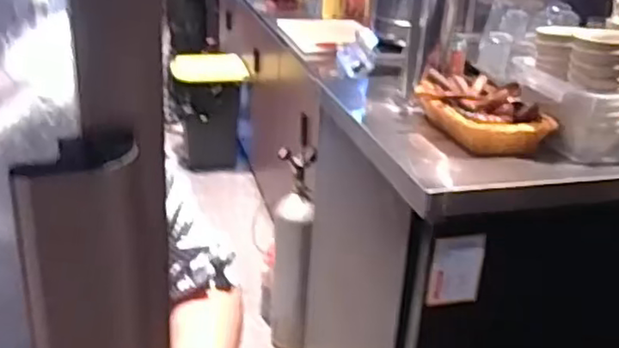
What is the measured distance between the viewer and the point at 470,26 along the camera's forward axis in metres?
1.941

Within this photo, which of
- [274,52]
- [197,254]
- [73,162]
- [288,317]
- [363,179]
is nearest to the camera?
[73,162]

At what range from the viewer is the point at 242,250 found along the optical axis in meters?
2.354

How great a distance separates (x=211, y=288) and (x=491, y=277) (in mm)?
776

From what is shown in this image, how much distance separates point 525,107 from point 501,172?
15.9 centimetres

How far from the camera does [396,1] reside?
1.779 meters

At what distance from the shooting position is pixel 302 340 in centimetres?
201.5

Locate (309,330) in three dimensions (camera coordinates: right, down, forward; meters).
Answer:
(-0.001, 0.460, 1.913)

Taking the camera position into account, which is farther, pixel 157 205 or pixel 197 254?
pixel 197 254

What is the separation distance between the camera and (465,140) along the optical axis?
4.057 feet

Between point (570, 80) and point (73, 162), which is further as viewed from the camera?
point (570, 80)

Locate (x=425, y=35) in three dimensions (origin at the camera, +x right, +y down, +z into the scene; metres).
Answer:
(0.253, -0.301, 1.418)

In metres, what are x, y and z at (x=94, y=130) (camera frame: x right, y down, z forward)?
(-0.096, -0.019, 0.290)

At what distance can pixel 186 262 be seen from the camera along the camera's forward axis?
1.943 feet

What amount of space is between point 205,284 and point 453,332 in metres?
0.850

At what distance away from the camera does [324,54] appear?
2.355m

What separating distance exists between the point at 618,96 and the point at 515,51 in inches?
13.79

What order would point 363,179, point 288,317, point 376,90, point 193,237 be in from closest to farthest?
point 363,179 → point 376,90 → point 288,317 → point 193,237

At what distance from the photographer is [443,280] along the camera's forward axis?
117.2 centimetres

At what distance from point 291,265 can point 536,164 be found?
95.8 centimetres

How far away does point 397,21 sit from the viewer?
1785 mm

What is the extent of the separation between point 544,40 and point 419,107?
301 millimetres

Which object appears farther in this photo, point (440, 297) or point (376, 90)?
point (376, 90)
